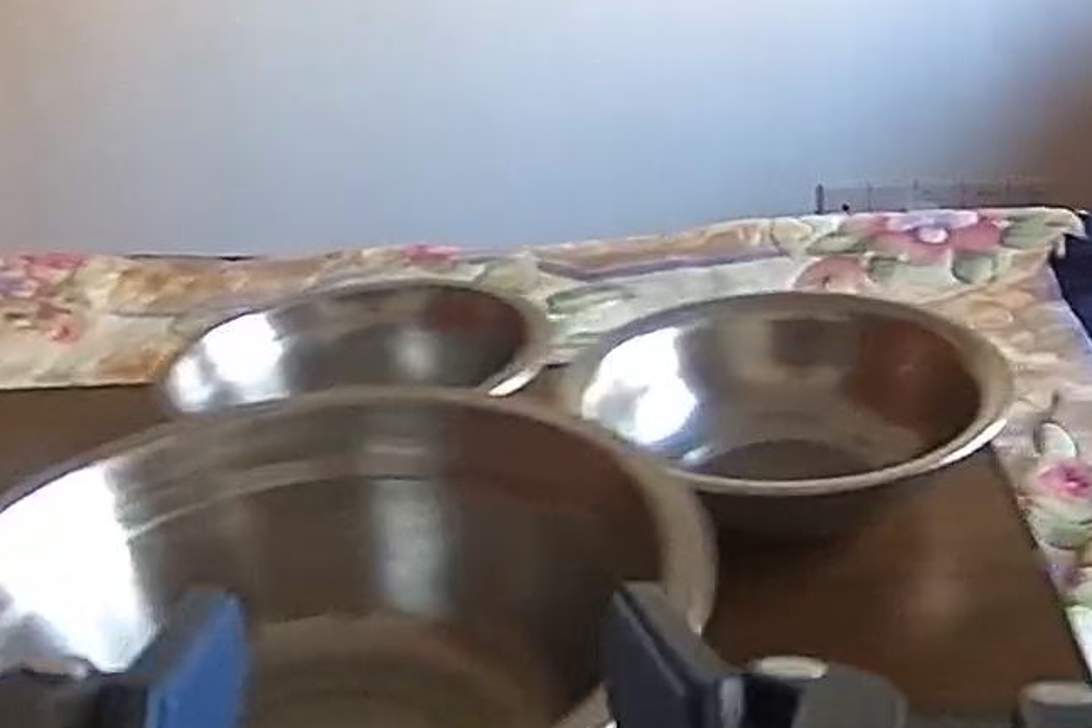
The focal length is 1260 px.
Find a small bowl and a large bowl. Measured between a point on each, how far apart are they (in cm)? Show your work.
Small bowl: at (363, 331), depth ≈ 44.8 cm
Large bowl: at (428, 558), depth ≈ 31.4 cm
Offset in the image plane ≈ 6.2 cm
Depth offset = 44.8 - 31.4 = 13.4 cm
Total distance = √(offset in the image plane² + depth offset²) = √(6.2² + 13.4²) = 14.8 cm
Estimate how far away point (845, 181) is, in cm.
211.3
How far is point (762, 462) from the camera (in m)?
0.394
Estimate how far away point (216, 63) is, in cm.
228.0
